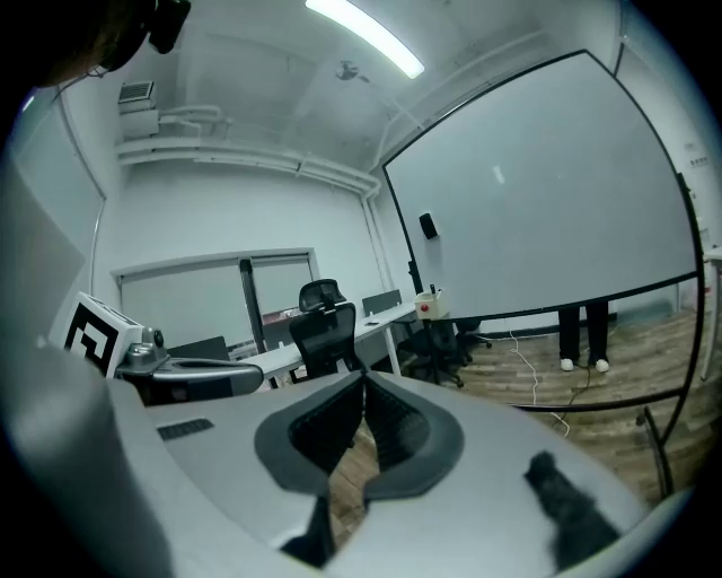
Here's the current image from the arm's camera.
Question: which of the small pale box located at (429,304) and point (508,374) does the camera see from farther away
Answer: Point (508,374).

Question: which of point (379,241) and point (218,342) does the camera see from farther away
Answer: Point (379,241).

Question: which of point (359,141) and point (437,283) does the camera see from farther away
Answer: Point (359,141).

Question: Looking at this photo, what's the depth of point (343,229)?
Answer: Around 2.53 m.

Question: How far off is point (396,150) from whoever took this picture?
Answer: Around 2.46 m.

